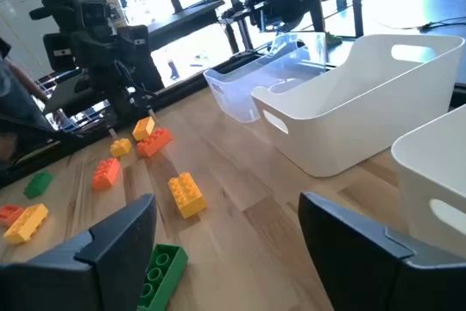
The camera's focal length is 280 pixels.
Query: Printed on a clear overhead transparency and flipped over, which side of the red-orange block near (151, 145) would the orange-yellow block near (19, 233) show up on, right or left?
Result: right
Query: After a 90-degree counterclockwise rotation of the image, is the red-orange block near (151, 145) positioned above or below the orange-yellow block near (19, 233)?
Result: above
